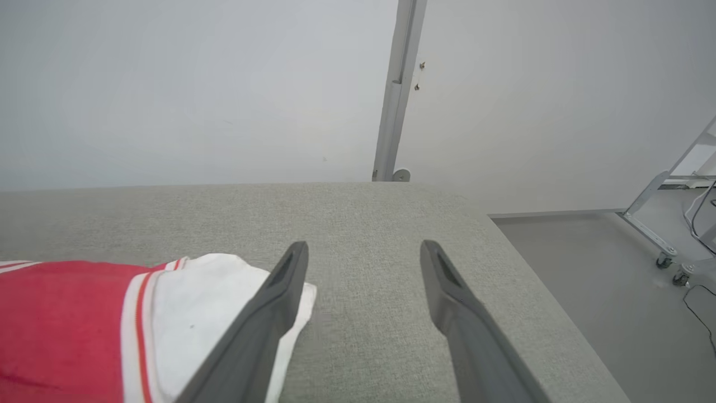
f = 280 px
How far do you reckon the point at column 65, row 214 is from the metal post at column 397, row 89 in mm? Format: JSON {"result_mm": 495}
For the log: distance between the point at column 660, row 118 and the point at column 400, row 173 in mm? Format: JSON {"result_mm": 739}
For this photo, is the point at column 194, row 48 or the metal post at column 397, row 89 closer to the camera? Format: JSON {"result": "point at column 194, row 48"}
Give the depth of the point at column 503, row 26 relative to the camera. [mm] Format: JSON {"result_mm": 492}
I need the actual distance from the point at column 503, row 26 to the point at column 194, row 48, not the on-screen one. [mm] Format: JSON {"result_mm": 518}
